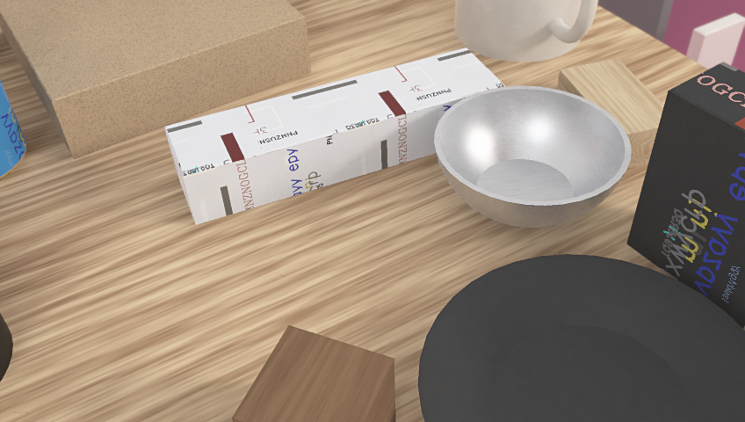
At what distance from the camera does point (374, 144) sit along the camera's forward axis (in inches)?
16.89

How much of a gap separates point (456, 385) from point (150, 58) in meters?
0.27

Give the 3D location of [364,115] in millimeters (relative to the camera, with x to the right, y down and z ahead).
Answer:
(-5, -53, 423)

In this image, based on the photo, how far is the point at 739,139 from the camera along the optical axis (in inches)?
12.19

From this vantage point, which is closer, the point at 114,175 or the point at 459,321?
the point at 459,321

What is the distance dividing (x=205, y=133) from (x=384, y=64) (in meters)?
0.16

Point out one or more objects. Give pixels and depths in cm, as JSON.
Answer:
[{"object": "bowl", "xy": [531, 154], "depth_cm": 44.0}]

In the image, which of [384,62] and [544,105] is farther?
[384,62]

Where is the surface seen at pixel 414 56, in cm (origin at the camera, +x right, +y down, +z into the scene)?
(2.9, -10.7, 53.3)

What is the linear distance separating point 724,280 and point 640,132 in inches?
4.13

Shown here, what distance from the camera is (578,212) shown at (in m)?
0.37

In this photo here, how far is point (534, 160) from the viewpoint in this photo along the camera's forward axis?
439 millimetres

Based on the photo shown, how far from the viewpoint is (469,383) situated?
0.32 meters

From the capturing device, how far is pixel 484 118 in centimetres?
43.6

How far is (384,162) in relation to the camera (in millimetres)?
441

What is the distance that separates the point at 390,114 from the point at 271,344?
145 mm

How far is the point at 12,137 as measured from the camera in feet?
1.46

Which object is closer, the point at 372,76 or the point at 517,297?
the point at 517,297
